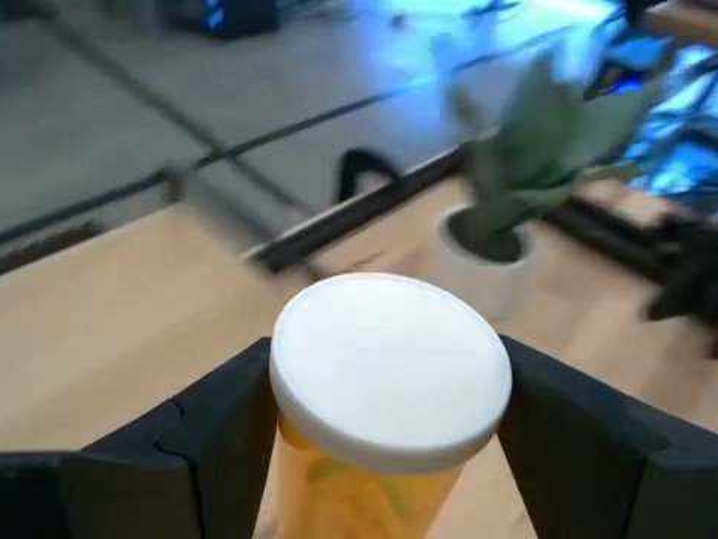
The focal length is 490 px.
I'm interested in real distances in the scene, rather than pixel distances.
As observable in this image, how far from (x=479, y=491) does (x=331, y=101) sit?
8.361 feet

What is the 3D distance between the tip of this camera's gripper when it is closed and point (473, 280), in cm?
34.1

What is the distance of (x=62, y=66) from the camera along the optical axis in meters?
2.570

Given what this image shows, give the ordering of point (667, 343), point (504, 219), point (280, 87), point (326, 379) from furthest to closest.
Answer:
1. point (280, 87)
2. point (667, 343)
3. point (504, 219)
4. point (326, 379)

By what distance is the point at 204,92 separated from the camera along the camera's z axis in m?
2.557

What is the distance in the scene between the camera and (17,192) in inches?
70.07

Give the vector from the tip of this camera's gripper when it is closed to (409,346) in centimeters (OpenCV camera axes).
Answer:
(0.4, -0.6, -1.9)

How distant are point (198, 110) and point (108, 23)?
1329 millimetres

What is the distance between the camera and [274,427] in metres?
0.094

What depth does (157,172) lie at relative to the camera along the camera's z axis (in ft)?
6.497

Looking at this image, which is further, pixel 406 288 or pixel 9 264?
pixel 9 264

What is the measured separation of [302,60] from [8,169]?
5.896 ft

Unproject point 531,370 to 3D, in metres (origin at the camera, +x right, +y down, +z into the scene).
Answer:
(0.030, 0.018, 0.086)

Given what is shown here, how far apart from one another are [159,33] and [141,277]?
3372 mm

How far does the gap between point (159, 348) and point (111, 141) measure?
2211 millimetres

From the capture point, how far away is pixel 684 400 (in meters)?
0.436

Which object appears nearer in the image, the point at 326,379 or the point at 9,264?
the point at 326,379

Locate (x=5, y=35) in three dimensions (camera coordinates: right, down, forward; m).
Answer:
(-2.103, -1.391, 2.767)

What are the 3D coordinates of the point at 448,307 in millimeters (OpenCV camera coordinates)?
(18, 8, 100)

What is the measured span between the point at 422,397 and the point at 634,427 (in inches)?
1.22

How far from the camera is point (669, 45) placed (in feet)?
4.955

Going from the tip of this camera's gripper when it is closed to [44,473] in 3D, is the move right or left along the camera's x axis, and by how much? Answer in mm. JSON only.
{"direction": "left", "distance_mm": 28}

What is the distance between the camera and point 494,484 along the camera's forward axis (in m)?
0.359

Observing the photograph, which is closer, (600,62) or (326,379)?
(326,379)

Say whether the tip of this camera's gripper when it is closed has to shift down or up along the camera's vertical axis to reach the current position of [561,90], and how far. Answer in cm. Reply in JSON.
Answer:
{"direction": "up", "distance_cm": 14.6}

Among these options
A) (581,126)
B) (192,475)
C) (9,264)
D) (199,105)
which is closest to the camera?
(192,475)

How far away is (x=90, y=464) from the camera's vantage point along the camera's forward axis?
0.126 ft
